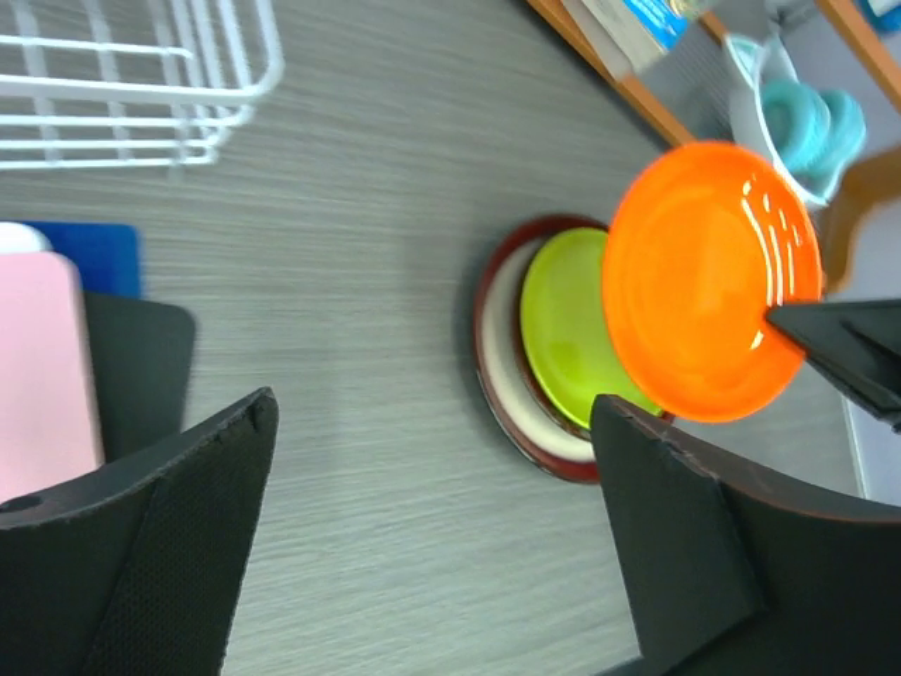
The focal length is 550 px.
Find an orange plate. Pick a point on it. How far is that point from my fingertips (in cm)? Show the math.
Where the fingertips would meet: pixel (439, 408), depth ≈ 14.9 cm
Orange plate: pixel (711, 245), depth ≈ 31.0 cm
Forward = object depth - fingertip depth = 31.0 - 14.9 = 16.1 cm
Right of the fingertips ≈ 15.0 cm
Down from the fingertips ≈ -7.2 cm
Distance = sqrt(forward^2 + right^2 + down^2) = sqrt(16.1^2 + 15.0^2 + (-7.2)^2) = 23.2 cm
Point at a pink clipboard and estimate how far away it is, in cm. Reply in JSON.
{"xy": [48, 409], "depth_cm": 24.4}
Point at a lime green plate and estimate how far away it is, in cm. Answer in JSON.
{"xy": [570, 355], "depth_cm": 39.0}
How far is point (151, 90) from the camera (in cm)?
20.1
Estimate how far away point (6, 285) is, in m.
0.24
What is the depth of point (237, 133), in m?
0.33
